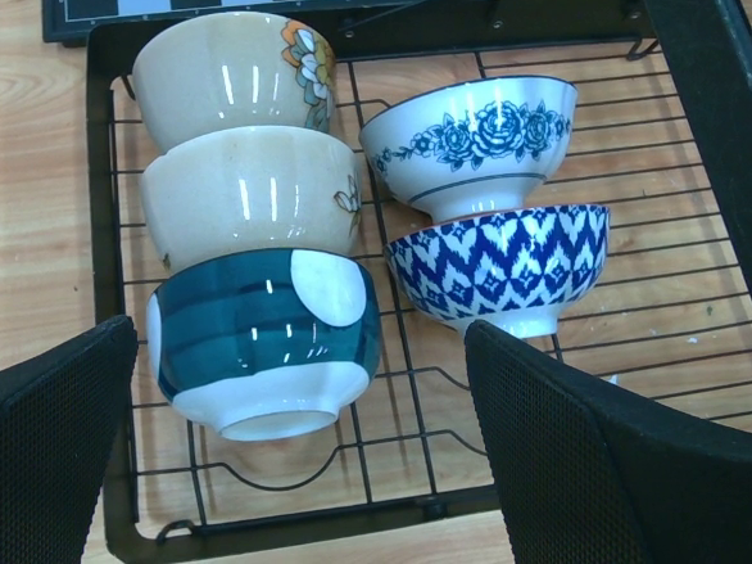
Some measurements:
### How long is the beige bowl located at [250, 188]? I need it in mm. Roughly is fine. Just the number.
104

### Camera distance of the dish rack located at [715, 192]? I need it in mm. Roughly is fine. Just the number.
125

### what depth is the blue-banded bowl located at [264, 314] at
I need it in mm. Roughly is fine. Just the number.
225

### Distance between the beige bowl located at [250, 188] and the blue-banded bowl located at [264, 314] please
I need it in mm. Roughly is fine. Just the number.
57

